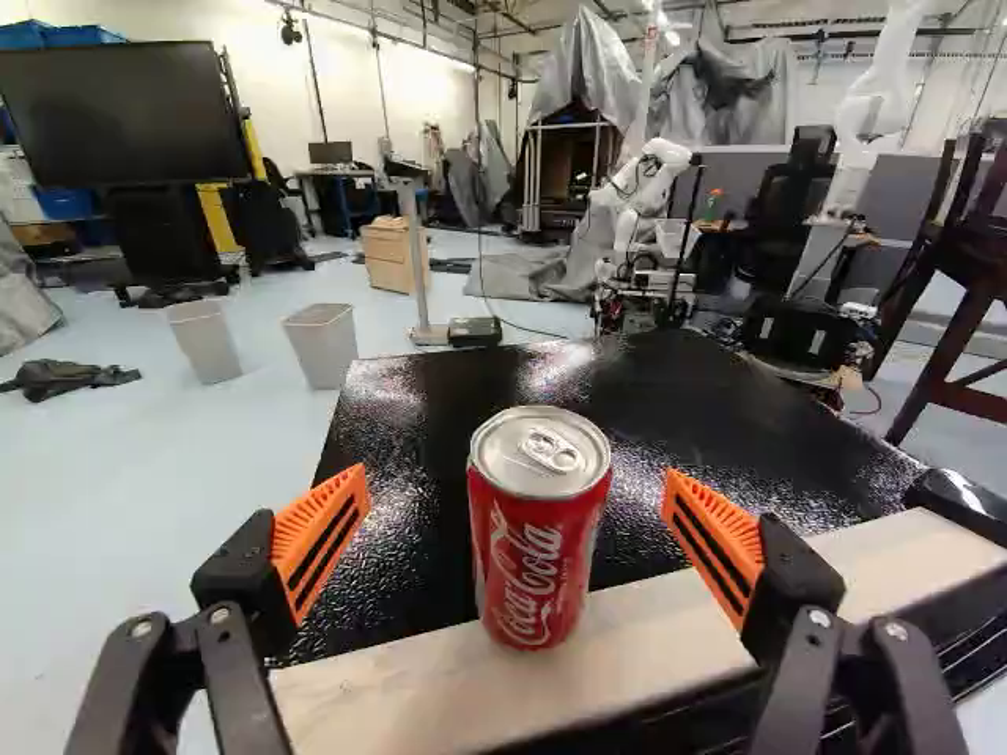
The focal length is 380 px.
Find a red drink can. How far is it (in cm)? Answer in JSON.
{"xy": [538, 551], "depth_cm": 13.8}
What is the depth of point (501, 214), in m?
6.94
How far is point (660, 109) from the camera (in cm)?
292.8
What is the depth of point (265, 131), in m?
5.08
